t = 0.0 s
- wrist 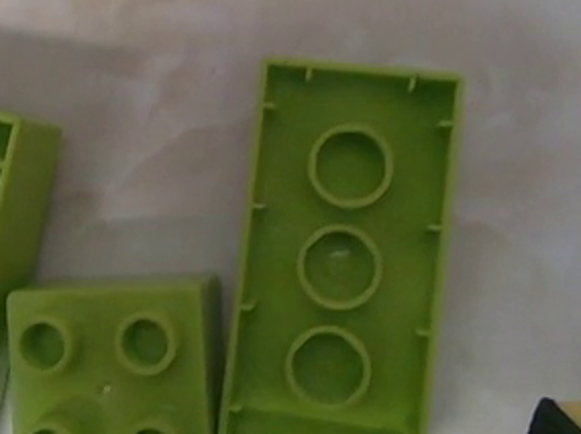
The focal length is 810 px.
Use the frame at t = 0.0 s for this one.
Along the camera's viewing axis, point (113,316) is 4.8 in out.
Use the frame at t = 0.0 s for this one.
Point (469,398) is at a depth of 5.5 in.
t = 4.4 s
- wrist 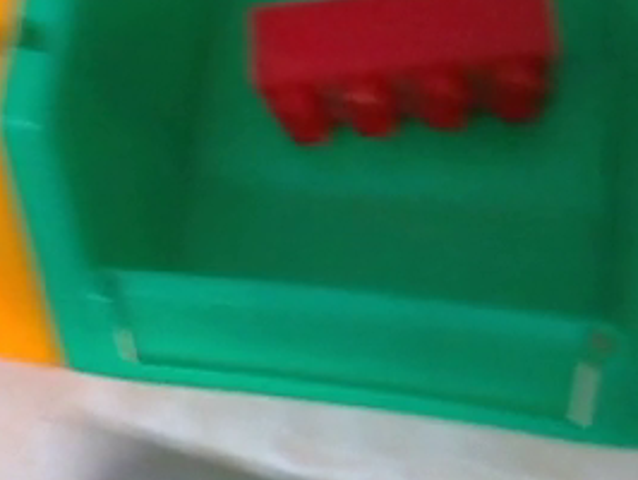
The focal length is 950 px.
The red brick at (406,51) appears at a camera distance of 7.8 in.
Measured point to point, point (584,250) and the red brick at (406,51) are 2.3 in apart.
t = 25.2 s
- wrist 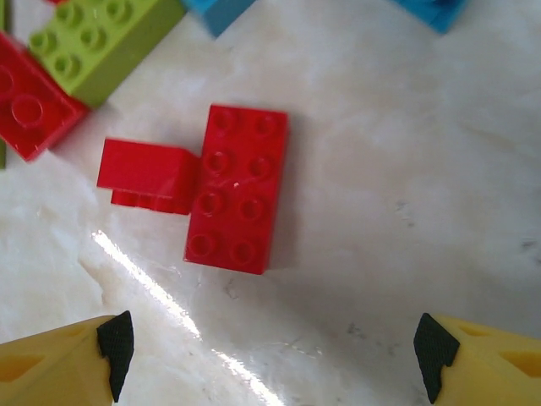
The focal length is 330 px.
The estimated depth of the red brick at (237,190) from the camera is 5.1 in.
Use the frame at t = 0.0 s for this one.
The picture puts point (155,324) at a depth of 4.9 in.
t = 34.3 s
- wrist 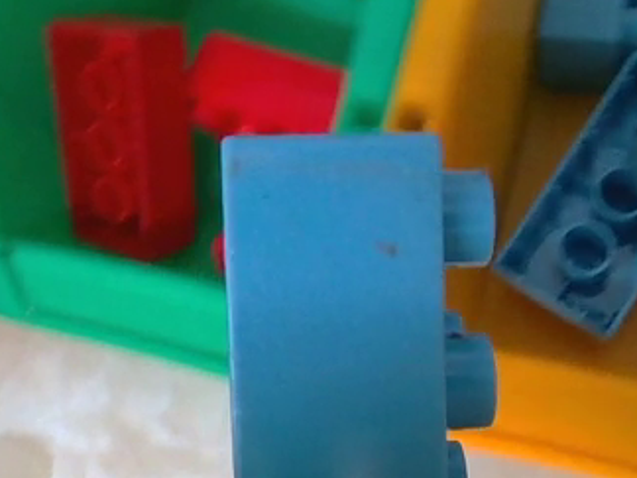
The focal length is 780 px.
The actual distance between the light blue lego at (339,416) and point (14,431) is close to 8.4 in.
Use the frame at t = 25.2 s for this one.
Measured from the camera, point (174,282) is 5.8 in away.
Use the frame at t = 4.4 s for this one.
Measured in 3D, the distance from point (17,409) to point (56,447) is 0.6 in.
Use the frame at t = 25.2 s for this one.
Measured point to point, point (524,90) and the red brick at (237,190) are 5.0 in apart.
